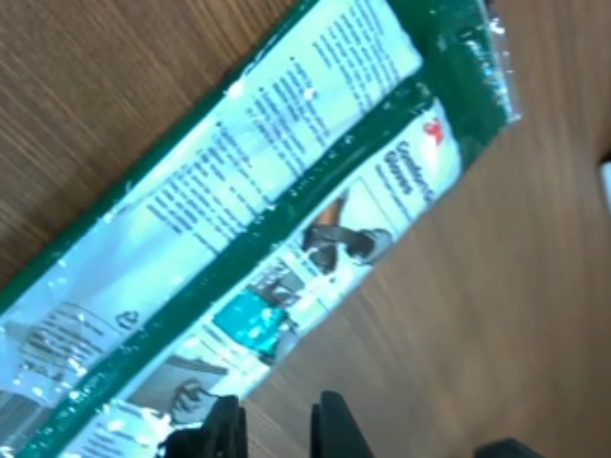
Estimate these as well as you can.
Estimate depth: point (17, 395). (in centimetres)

Point (17, 395) sits about 20.6 cm away.

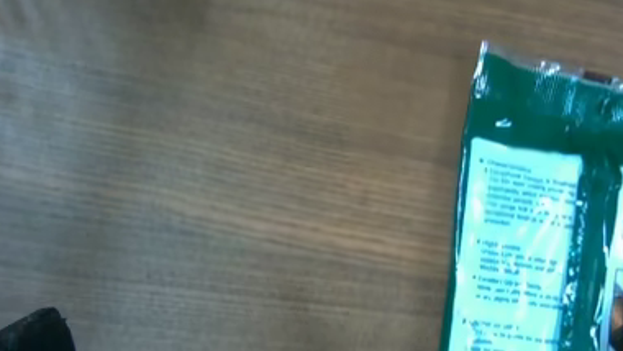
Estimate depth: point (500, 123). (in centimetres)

Point (500, 123) sits about 23.5 cm away.

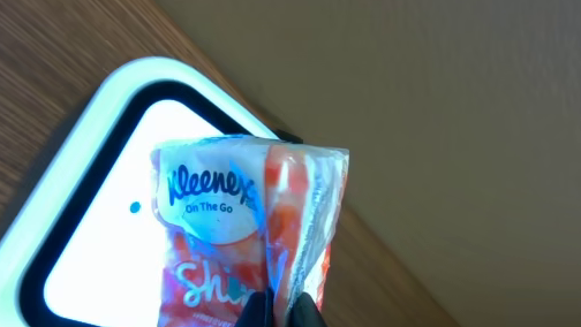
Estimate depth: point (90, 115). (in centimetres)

Point (90, 115) sits about 10.7 cm away.

